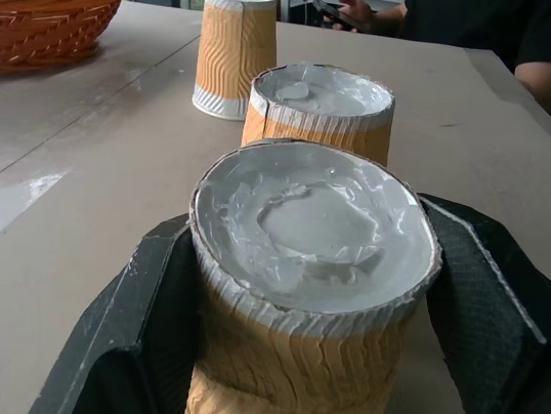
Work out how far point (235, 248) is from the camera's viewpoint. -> 7.8 cm
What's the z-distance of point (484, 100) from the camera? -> 40.3 cm
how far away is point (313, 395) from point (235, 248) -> 3.1 cm
